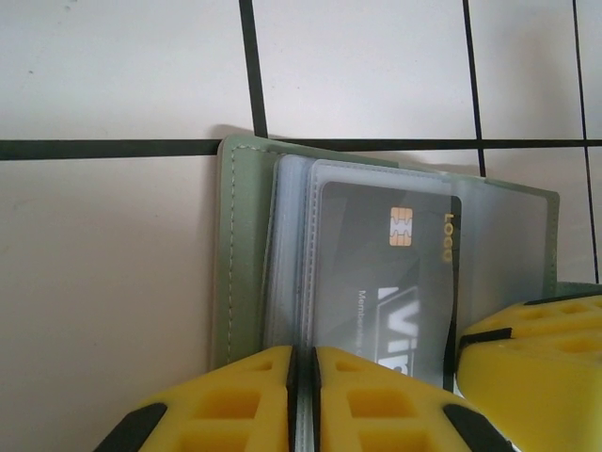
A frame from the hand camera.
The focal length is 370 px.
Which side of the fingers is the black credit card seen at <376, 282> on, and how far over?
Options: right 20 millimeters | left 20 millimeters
right 20 millimeters
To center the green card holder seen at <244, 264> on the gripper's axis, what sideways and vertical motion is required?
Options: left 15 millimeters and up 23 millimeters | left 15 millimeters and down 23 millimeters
left 15 millimeters and up 23 millimeters
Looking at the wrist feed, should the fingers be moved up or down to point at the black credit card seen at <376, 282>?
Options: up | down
up
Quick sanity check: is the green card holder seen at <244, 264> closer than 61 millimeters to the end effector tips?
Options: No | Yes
Yes
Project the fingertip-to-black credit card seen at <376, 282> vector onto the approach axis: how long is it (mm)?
18 millimeters
